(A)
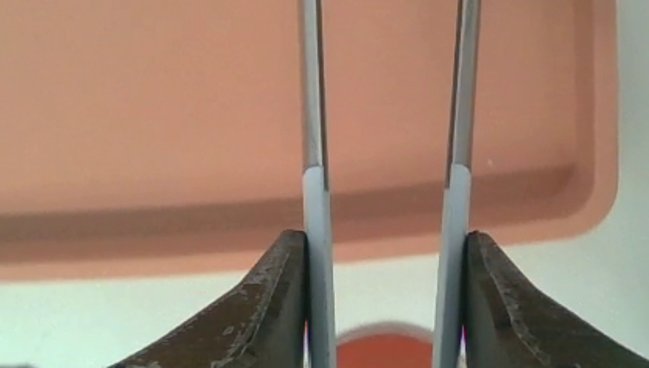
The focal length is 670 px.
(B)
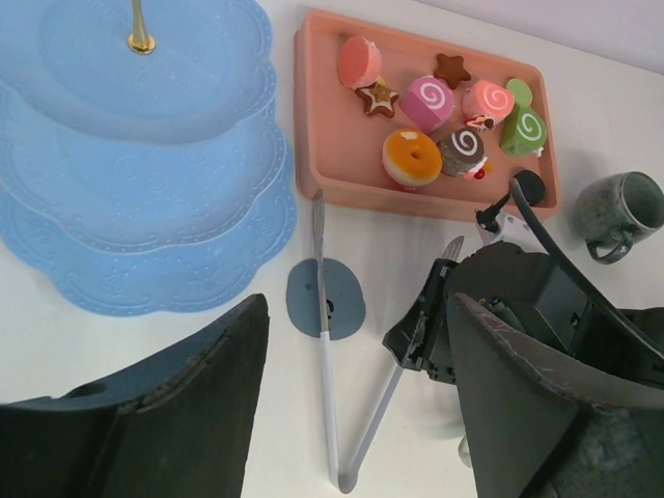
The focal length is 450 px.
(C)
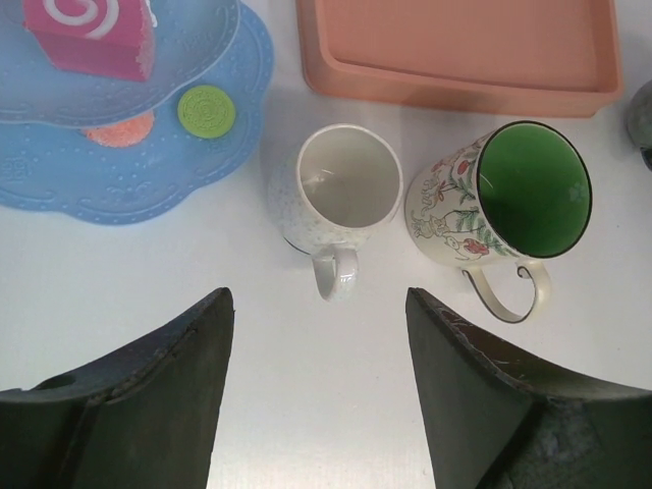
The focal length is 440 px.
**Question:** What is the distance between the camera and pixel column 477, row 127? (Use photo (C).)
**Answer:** 443 millimeters

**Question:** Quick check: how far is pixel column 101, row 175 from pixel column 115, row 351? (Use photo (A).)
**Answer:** 78 millimeters

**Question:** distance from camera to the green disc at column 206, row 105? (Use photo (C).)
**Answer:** 354 millimeters

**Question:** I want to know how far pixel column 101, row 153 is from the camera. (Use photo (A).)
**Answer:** 270 millimeters

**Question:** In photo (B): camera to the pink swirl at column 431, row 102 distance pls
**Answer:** 516 millimeters

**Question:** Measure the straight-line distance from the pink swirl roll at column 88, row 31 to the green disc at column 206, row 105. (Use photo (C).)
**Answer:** 141 millimeters

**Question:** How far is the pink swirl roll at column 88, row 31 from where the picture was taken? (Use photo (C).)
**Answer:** 215 millimeters

